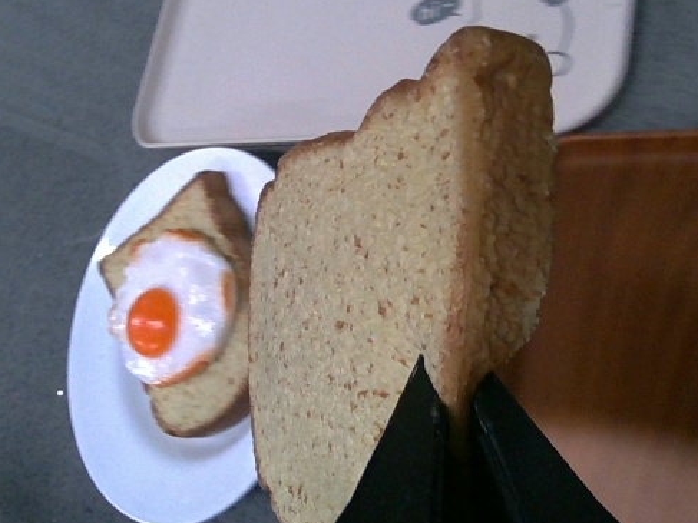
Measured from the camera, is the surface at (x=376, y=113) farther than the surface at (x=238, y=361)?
no

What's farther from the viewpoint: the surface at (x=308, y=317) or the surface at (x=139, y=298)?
surface at (x=139, y=298)

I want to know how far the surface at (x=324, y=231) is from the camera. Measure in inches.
5.5

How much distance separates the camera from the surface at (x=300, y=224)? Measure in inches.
6.1

